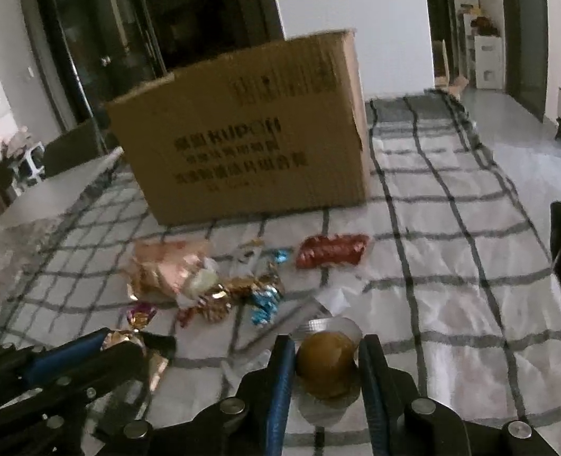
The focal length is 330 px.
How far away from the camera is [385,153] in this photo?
36.3 centimetres

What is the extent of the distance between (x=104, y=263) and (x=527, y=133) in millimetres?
2545

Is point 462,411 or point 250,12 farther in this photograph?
point 250,12

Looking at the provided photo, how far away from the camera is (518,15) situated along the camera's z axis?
1.952m

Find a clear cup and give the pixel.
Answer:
(327, 363)

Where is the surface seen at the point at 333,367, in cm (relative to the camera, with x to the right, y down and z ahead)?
(1.8, 4.9, 10.7)

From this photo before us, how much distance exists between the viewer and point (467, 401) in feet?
0.427

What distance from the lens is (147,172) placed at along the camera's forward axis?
1.015 feet

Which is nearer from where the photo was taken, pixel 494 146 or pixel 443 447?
pixel 443 447

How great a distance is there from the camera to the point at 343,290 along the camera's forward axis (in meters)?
0.204

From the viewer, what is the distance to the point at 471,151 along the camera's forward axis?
32.2cm

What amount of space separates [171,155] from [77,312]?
7.38 inches

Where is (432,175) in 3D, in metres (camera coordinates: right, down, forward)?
(0.152, -0.056, 0.303)

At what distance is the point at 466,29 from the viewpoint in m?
2.587

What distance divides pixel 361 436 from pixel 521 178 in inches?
71.27

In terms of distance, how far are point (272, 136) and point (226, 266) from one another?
0.376ft

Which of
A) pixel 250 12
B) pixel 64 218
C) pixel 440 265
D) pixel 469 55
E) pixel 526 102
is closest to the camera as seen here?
pixel 440 265

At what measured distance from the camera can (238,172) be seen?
0.289 m
